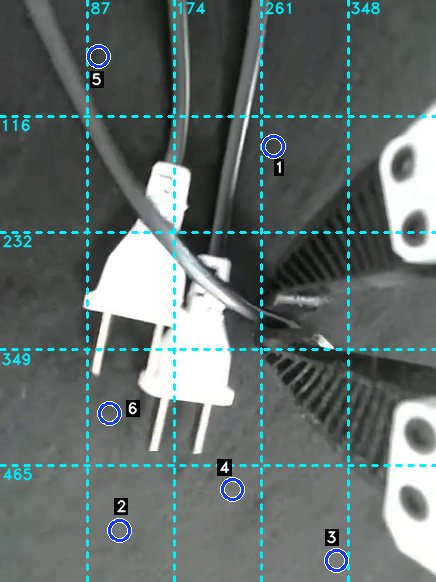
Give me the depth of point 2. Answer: About 4.9 in.
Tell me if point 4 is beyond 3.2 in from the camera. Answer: Yes.
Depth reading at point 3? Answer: About 6.7 in.
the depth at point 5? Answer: About 3.7 in.
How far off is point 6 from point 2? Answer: About 1.5 in.
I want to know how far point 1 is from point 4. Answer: About 4.3 in.
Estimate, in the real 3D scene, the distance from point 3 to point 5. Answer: About 7.7 in.
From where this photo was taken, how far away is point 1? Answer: About 4.6 in.
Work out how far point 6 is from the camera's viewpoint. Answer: About 4.6 in.
